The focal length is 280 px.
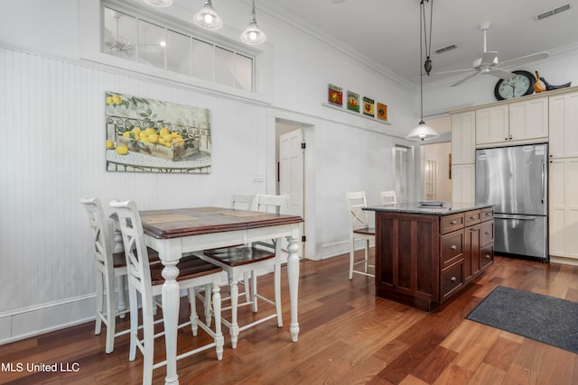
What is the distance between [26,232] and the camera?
6.85 feet

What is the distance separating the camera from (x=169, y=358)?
1469mm

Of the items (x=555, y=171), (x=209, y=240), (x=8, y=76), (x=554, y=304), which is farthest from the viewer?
(x=555, y=171)

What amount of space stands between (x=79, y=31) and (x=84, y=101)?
559mm

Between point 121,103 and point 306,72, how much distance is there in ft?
8.22

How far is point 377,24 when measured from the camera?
3.90 meters

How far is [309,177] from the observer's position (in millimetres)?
4230

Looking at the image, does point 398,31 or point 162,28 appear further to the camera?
point 398,31

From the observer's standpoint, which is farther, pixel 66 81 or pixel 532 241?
pixel 532 241

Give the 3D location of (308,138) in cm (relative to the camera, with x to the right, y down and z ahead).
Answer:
(29, -81, 423)

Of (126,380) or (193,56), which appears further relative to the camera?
(193,56)

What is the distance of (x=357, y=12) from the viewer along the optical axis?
3.61m

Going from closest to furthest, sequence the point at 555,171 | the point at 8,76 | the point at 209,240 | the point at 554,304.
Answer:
1. the point at 209,240
2. the point at 8,76
3. the point at 554,304
4. the point at 555,171

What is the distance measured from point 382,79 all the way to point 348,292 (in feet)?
13.9

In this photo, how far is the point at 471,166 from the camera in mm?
4727

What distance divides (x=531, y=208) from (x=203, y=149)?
4.57 metres

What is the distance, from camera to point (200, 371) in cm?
167

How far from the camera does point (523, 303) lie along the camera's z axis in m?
2.59

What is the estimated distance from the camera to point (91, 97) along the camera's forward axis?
7.63 ft

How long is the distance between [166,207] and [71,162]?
2.70ft

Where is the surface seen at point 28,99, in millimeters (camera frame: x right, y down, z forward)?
(-1912, -683, 2072)

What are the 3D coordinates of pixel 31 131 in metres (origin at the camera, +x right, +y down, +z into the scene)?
(-1.90, -0.45, 2.09)

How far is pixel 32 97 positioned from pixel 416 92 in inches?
256
